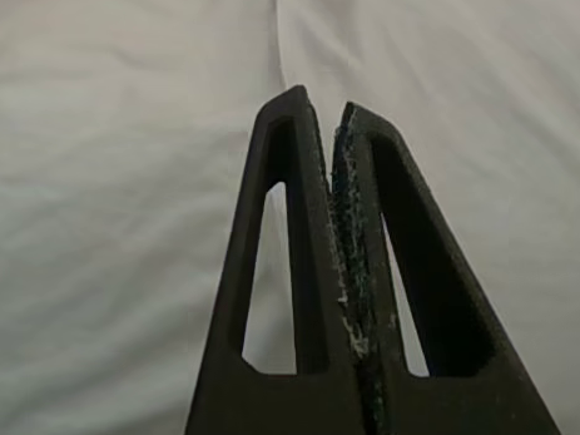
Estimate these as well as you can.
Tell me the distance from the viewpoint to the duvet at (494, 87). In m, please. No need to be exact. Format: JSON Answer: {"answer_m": 0.51}
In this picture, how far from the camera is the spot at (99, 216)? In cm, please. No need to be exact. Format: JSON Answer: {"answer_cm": 53}
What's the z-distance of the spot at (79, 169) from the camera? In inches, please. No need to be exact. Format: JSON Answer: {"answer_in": 21}
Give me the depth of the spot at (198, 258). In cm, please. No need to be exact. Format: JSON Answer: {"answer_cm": 53}
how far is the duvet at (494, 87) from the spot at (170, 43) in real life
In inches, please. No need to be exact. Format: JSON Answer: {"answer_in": 10}
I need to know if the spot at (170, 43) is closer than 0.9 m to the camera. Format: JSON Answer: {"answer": true}
